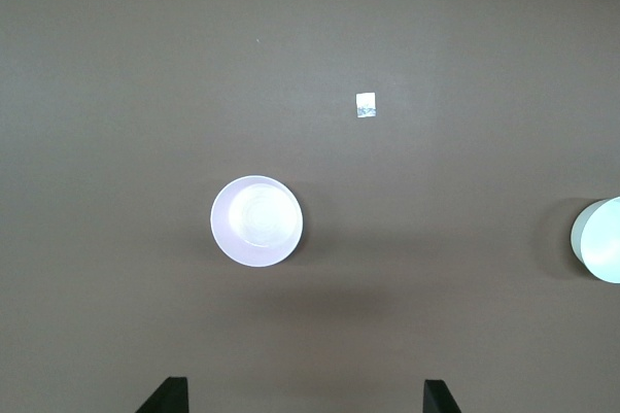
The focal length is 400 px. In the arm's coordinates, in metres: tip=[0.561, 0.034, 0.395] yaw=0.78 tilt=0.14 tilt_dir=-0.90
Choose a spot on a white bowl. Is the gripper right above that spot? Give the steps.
White bowl: at (254, 211)
Spot straight below the gripper: (329, 217)
Error right in the picture: about -0.102 m
Error up in the picture: about 0.011 m
Picture right, in the arm's axes = (cos(yaw), sin(yaw)) = (cos(0.78), sin(0.78)) = (0.711, 0.703)
Picture up, in the arm's axes = (-sin(yaw), cos(yaw)) = (-0.703, 0.711)
Move = error right * picture right + error up * picture up = -0.102 * (0.711, 0.703) + 0.011 * (-0.703, 0.711) = (-0.080, -0.064) m
Goal = tip + move = (0.561, 0.034) + (-0.080, -0.064) = (0.481, -0.030) m
Distance to move = sqrt((-0.080)^2 + (-0.064)^2) = 0.102 m
Lined up (within 0.02 m)? 0.102 >= 0.02, so no
